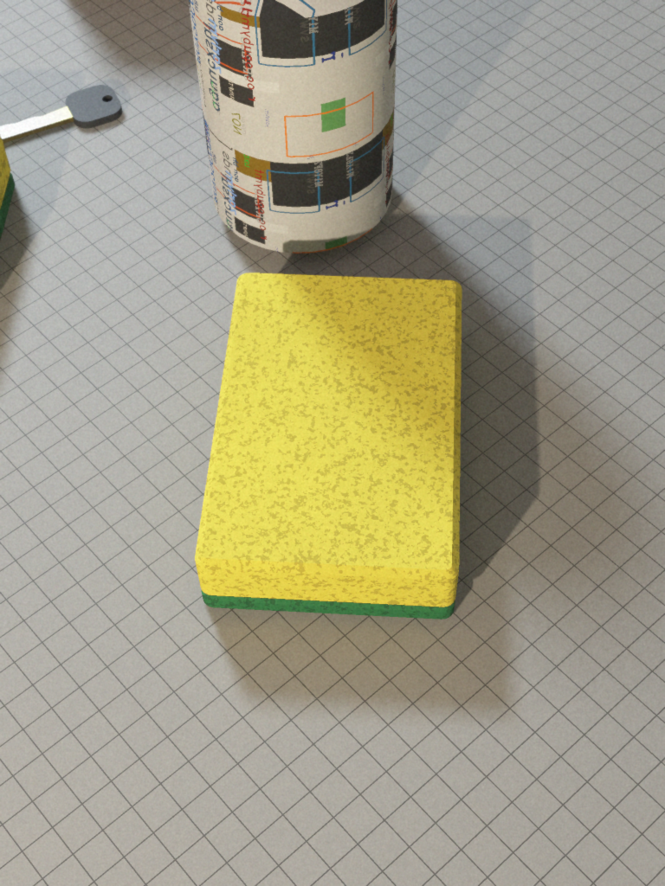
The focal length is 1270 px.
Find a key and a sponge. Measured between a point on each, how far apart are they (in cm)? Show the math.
Key: pixel (76, 111), depth: about 47.8 cm
Sponge: pixel (336, 449), depth: about 35.6 cm
Gap in the image plane: about 15.9 cm
Depth gap = 47.8 - 35.6 = 12.2 cm
Total distance = sqrt(gap in the image plane^2 + depth gap^2) = sqrt(15.9^2 + 12.2^2) = 20.0 cm
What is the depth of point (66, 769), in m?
0.327
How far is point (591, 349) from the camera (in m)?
0.408
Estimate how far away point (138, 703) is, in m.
0.338
